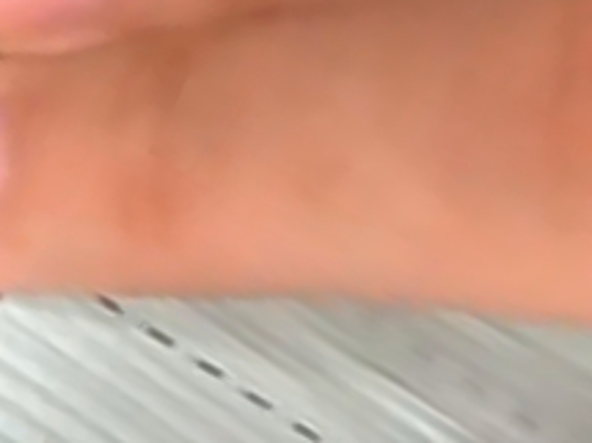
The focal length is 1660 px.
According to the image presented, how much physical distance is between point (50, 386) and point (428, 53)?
0.121 ft

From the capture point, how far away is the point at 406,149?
0.079m

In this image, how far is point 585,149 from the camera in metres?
0.073

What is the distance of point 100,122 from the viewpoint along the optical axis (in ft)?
0.307

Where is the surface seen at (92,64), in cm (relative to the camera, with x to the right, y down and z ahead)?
(-1.2, -0.9, 9.7)

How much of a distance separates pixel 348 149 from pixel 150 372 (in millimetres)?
30

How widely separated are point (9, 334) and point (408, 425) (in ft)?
0.085

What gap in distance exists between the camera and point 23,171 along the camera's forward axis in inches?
3.83

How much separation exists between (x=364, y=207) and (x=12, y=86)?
2.9 centimetres

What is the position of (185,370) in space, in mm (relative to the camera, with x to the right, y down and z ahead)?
(-7, 9, 106)

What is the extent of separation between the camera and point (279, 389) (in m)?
0.106

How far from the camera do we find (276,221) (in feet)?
0.282

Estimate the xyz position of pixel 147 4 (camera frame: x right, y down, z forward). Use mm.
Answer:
(-9, -14, 106)

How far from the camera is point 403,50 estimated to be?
0.082 meters

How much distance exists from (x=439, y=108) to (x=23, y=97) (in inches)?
1.21

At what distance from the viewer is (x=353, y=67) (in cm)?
8.3

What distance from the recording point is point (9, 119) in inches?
3.89
